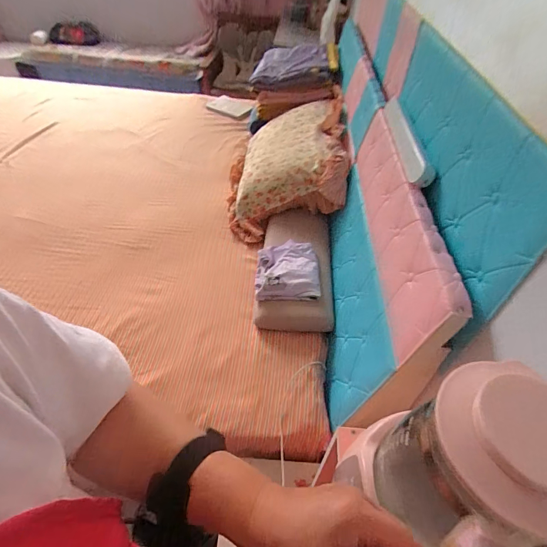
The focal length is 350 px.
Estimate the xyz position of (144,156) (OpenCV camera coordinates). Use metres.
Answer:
(-0.594, -0.541, 1.662)

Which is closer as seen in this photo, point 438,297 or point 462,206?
point 438,297

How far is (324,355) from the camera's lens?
86.1 cm

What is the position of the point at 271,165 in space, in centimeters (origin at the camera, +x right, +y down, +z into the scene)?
(-0.7, -37.1, 122.2)

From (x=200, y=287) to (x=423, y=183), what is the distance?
0.654m

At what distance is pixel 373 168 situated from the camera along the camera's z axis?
84.8cm

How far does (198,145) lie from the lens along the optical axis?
1684 mm

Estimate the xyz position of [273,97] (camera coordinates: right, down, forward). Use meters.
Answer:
(0.002, -0.825, 1.661)

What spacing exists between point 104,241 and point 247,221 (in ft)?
1.553

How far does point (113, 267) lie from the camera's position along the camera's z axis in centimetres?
111.6

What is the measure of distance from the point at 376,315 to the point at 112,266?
2.743 feet

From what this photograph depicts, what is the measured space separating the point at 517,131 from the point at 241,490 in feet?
1.567

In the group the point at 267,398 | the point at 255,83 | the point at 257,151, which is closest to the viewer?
the point at 267,398

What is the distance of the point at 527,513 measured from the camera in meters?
0.205

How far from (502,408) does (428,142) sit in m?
0.568

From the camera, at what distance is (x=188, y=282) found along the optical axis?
1.049 metres

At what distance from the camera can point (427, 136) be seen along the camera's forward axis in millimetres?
670

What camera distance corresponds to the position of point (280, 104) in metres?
1.651

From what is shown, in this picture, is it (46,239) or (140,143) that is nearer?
(46,239)

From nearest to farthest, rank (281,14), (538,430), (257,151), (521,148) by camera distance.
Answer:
(538,430), (521,148), (257,151), (281,14)

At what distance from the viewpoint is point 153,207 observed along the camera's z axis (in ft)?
4.489

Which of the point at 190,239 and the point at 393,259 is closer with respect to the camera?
the point at 393,259

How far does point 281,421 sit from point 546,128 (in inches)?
26.50
